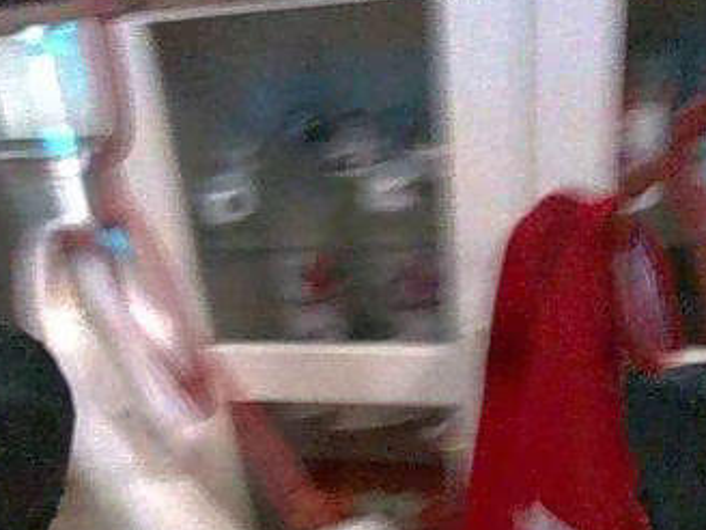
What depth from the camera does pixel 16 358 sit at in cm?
8.6

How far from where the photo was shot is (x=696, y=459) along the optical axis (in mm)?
95

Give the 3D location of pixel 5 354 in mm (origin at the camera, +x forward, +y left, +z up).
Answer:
(86, 35, -9)

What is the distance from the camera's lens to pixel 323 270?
88.5 centimetres

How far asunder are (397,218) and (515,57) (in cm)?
23.4

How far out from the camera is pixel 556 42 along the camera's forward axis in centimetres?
65.0

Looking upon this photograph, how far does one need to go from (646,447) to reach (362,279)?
773mm

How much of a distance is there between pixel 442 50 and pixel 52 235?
41.6cm

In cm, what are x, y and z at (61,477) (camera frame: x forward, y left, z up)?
(9.1, 3.1, -2.3)

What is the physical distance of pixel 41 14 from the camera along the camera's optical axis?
23.7 centimetres

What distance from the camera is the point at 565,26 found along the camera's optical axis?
0.644 meters

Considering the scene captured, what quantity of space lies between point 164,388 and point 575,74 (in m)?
0.447

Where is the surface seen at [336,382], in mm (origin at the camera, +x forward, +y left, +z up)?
(850, 17, -115)

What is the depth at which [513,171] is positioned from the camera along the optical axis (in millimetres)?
708

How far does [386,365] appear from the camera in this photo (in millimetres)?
832

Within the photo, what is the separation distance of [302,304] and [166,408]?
1.883 ft

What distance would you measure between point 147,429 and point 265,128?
0.562m

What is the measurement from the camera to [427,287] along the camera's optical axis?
85.2 centimetres
